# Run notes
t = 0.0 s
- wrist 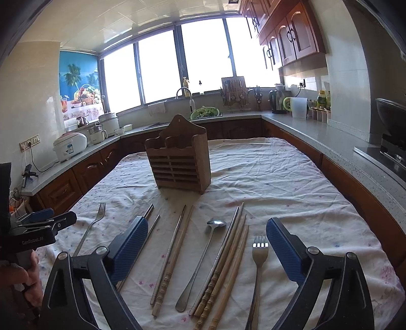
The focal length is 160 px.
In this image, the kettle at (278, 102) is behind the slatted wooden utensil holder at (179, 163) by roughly 33.5 inches.
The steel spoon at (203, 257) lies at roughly 8.3 inches from the camera.
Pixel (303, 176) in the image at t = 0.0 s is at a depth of 14.2 inches.
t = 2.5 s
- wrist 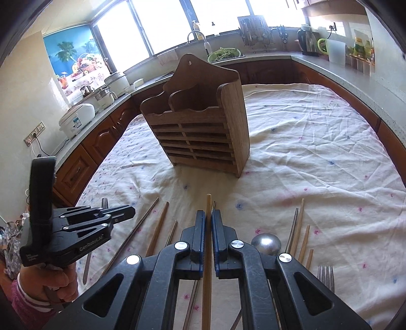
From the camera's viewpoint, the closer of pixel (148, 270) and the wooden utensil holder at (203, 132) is pixel (148, 270).
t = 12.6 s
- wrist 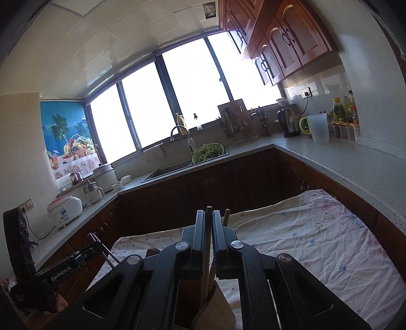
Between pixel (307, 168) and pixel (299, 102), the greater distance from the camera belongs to pixel (299, 102).
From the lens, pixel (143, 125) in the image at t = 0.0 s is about 75.2 inches away.
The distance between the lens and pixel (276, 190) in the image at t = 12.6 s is 45.3 inches.
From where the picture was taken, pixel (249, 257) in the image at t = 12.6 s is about 2.6 inches away.
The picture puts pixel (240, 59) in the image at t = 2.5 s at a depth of 34.9 inches.
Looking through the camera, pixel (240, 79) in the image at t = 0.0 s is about 58.1 inches away.
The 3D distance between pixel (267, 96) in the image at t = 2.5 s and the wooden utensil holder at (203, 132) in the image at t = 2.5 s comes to 12.6 inches.
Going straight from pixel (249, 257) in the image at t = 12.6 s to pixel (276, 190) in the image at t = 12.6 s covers 47.7 inches.
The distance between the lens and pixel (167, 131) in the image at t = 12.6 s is 72.8 inches.
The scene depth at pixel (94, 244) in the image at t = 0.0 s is 9.4 inches.
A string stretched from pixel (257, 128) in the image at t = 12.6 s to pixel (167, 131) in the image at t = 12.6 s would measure 42.2 inches.
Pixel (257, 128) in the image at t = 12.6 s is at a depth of 55.1 inches.
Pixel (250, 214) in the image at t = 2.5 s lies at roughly 7.5 inches from the camera.
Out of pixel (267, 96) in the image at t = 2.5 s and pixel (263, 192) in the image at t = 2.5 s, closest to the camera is pixel (263, 192) in the image at t = 2.5 s.
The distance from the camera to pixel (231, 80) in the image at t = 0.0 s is 57.7 inches.
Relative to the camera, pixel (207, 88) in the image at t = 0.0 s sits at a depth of 70.7 inches.
